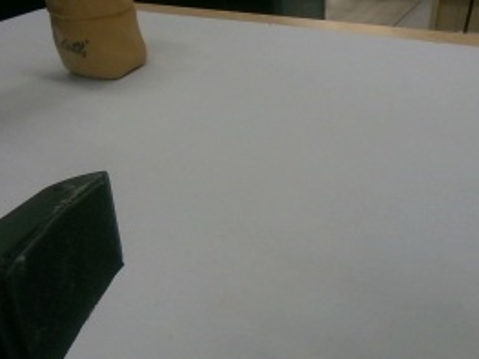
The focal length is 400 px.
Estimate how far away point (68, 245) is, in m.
0.070
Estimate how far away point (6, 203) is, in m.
0.247
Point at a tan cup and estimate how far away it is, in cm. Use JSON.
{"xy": [97, 35], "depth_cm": 36.0}
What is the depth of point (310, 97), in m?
0.334
